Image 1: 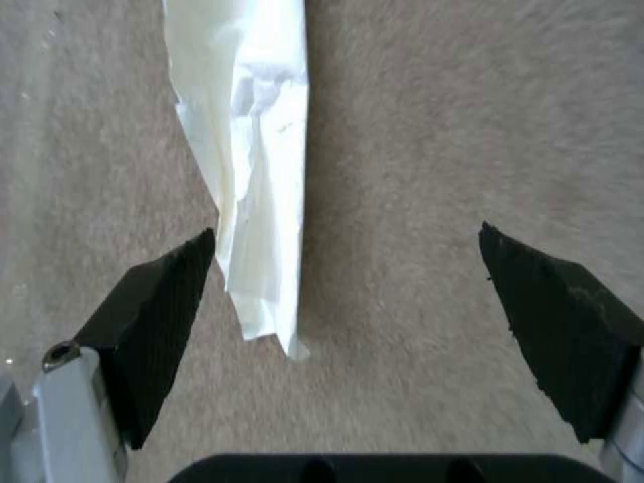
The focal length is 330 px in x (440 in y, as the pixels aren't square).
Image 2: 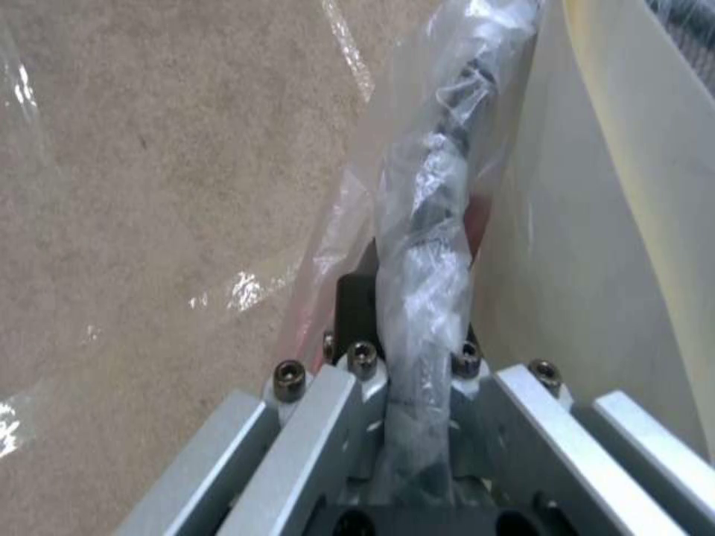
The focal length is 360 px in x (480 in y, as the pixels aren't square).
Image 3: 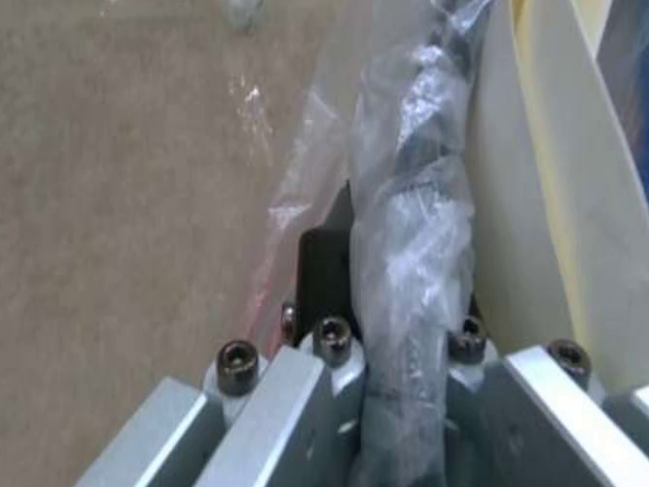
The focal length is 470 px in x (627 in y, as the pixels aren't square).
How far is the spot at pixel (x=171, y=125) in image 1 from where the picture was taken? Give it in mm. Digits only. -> 262
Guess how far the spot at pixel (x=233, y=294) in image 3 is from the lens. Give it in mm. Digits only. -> 550
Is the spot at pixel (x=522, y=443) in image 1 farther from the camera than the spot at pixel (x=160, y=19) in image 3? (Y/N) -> N
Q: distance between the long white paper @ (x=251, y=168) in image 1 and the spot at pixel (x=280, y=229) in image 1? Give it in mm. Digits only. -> 38
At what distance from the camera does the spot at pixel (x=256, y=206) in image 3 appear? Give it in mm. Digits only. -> 600
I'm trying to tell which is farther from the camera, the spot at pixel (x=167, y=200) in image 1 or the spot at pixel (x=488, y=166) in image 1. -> spot at pixel (x=167, y=200) in image 1
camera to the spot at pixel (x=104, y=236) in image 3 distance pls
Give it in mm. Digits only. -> 512
